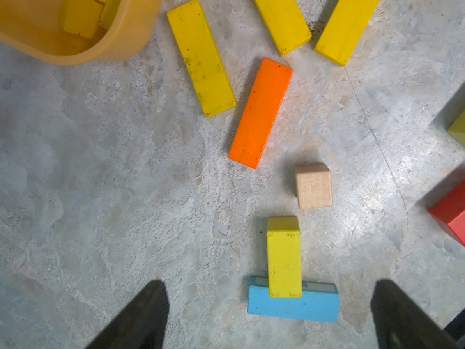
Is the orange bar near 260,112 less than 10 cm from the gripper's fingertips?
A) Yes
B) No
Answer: B
